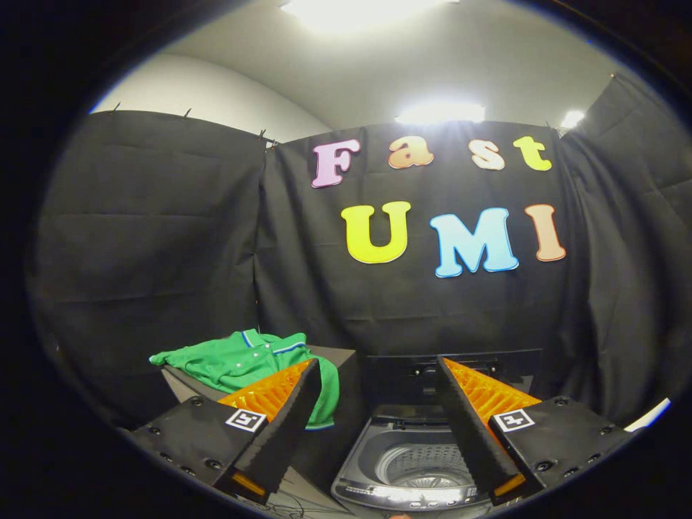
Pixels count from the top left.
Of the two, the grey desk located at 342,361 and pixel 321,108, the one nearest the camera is the grey desk located at 342,361.
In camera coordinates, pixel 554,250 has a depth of 73.1 cm.
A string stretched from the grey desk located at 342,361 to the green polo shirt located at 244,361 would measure 19.4 cm.
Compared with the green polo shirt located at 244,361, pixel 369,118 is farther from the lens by 202.8 cm.
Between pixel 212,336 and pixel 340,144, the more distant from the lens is pixel 340,144.
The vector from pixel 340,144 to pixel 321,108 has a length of 166.8 cm.
